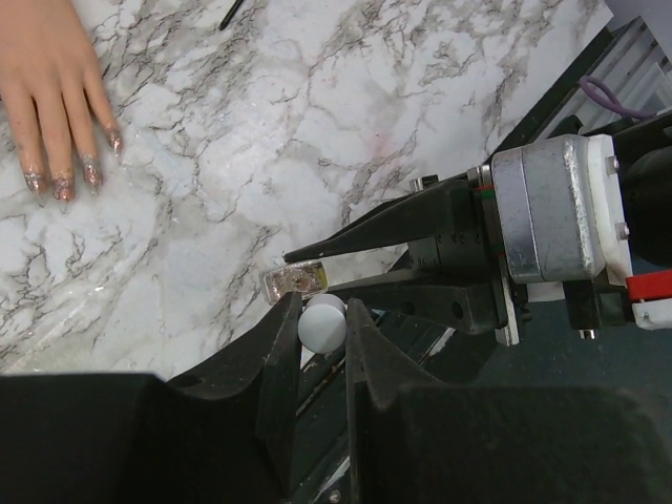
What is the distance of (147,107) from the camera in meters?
0.349

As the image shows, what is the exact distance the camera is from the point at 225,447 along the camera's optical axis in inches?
2.17

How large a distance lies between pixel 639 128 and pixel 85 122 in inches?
14.92

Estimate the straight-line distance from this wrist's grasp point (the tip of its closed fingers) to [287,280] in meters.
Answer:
0.075

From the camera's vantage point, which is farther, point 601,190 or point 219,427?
point 601,190

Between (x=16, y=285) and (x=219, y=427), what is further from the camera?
(x=16, y=285)

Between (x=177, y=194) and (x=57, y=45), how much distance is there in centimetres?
13.5

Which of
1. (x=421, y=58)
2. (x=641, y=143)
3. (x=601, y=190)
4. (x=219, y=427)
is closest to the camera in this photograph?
(x=219, y=427)

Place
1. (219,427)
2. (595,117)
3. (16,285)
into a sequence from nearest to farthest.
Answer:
1. (219,427)
2. (16,285)
3. (595,117)

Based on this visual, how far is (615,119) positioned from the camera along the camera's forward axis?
21.60 inches

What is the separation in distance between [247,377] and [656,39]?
78.7 cm

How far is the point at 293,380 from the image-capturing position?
0.109 m

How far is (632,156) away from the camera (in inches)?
9.17

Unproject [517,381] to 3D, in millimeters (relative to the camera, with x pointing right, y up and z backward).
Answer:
(203, -142, -465)

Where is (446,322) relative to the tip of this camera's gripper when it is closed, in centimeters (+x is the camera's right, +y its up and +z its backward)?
(5.5, -1.1, -3.6)

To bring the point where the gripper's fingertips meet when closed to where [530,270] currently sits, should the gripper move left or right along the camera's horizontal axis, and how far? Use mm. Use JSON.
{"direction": "right", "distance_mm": 64}

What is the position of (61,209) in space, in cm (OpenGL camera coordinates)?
(-21.5, 3.7, -31.6)

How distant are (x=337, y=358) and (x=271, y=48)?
12.06 inches

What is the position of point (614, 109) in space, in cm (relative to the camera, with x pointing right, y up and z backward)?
(33.0, 17.6, -48.6)

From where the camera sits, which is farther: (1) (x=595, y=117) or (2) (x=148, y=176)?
(1) (x=595, y=117)

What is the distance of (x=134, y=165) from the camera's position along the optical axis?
0.343 meters

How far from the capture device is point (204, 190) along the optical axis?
0.361m

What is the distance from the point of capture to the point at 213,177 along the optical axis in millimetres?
365

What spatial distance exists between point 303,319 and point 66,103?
0.989 feet

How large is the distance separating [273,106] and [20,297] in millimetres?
262

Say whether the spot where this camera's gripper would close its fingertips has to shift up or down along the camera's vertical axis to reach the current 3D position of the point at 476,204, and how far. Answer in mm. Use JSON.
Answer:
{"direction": "up", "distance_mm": 41}

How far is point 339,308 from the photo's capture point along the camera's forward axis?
0.129 m
